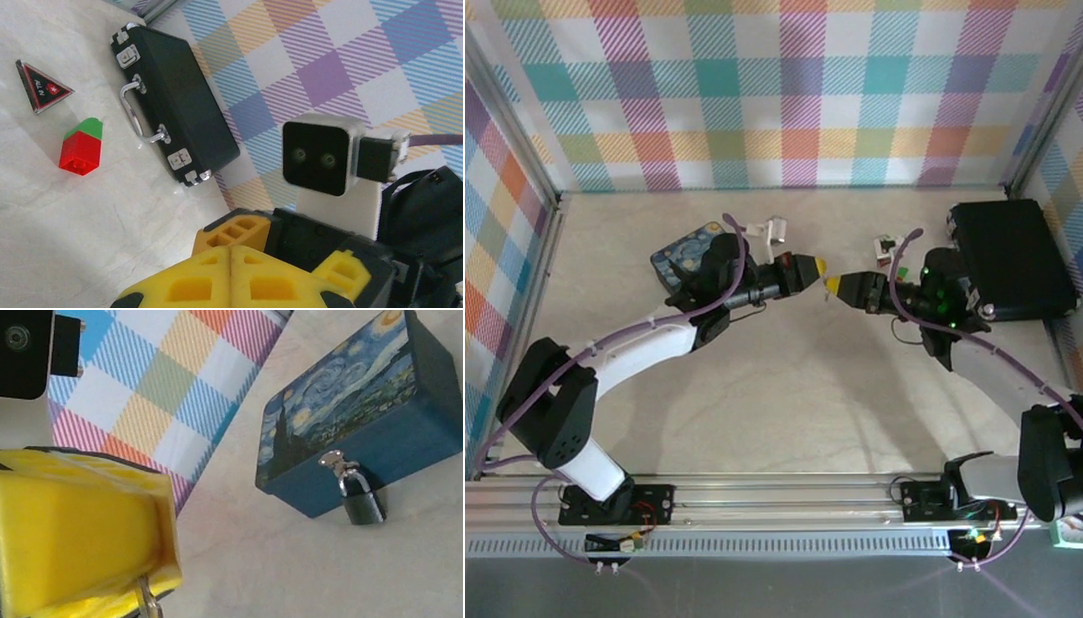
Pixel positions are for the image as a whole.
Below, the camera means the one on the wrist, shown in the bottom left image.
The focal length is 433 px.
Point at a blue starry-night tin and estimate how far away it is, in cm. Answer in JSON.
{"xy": [360, 400], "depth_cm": 35.1}
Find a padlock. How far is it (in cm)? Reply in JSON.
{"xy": [361, 500], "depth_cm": 36.9}
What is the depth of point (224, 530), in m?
0.596
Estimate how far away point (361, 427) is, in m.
0.335
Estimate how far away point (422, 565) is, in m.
0.320
